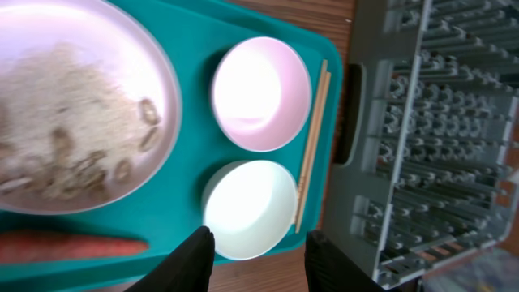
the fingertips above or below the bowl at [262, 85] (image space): below
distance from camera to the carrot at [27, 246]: 21.7 centimeters
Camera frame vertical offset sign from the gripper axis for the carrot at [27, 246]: down
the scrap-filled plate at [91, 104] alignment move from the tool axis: left 15.0 centimeters, up 0.4 centimeters
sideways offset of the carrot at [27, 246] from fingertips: left 19.3 centimeters
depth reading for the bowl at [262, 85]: 31.6 centimeters
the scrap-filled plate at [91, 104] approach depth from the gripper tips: 15.5 centimeters
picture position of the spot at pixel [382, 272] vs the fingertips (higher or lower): lower
